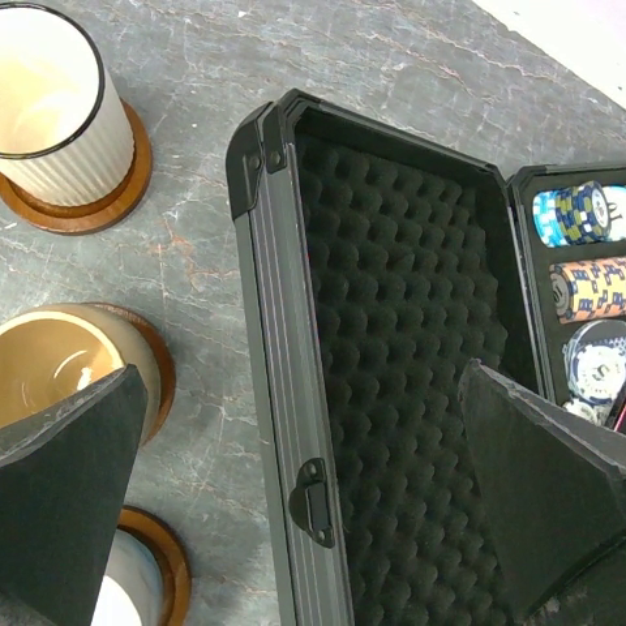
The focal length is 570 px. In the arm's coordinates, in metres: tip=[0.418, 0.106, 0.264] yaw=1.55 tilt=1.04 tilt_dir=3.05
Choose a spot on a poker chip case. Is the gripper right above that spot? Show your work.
Poker chip case: pixel (397, 260)
Going straight down, the gripper lands at: (279, 384)
Error right in the image ≈ 0.070 m
Error up in the image ≈ 0.070 m
Image right, in the arm's axes = (cos(yaw), sin(yaw)) = (cos(1.55), sin(1.55)) = (0.021, 1.000)
Image up, in the arm's axes = (-sin(yaw), cos(yaw)) = (-1.000, 0.021)
Move = error right × image right + error up × image up = 0.070 × (0.021, 1.000) + 0.070 × (-1.000, 0.021) = (-0.069, 0.071) m
New position = tip + move = (0.418, 0.106) + (-0.069, 0.071) = (0.349, 0.177) m
Distance to move = √((-0.069)² + 0.071²) = 0.099 m
Lined up (within 0.02 m)? 0.099 ≥ 0.02, so no
